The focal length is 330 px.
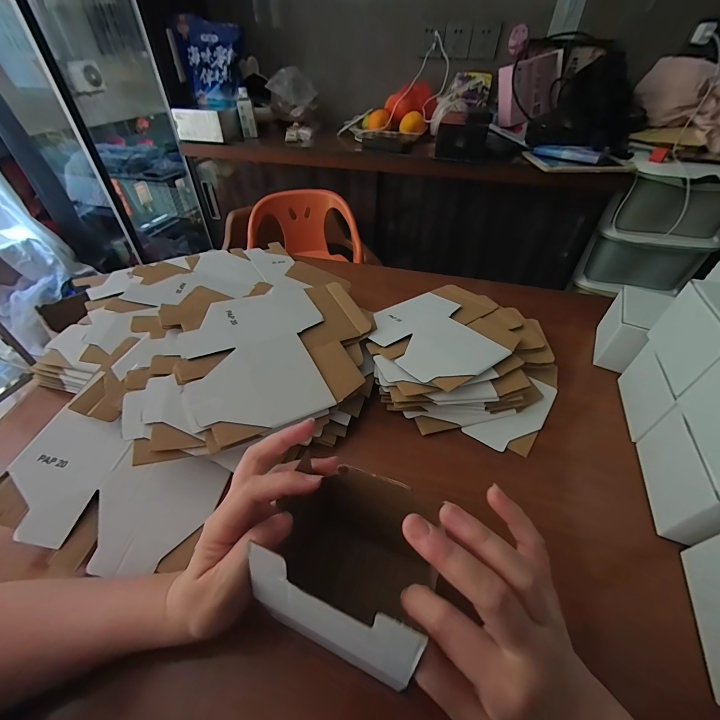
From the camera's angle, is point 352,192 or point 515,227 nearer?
point 515,227

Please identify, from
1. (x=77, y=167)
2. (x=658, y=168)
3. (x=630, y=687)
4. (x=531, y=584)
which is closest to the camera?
(x=531, y=584)

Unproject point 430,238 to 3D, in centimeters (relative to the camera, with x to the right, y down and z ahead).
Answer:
(26.4, -45.0, 122.5)

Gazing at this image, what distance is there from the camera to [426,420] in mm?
429

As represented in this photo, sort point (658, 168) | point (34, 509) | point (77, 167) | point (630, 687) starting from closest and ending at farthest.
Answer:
point (34, 509) < point (630, 687) < point (658, 168) < point (77, 167)

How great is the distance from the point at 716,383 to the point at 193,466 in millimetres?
530

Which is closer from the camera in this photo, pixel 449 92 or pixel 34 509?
pixel 34 509

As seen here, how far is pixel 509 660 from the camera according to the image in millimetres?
173

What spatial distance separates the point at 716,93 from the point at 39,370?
1611mm

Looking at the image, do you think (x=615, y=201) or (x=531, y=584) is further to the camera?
(x=615, y=201)

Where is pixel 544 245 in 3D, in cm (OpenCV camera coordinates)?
(60.0, -37.3, 107.1)

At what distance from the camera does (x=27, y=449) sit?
342mm

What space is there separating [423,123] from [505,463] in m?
1.119

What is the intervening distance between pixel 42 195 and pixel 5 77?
42.7 centimetres

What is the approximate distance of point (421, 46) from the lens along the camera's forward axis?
1.072 m

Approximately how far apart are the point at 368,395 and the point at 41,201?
1990 mm

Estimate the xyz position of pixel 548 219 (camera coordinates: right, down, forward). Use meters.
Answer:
(0.581, -0.433, 1.013)

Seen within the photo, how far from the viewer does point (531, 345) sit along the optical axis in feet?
1.584

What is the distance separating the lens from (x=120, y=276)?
23.81 inches

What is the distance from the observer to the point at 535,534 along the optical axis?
0.208 meters

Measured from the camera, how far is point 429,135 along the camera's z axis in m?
1.116

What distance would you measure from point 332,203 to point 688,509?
105.0cm

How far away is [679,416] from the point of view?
34.6 cm
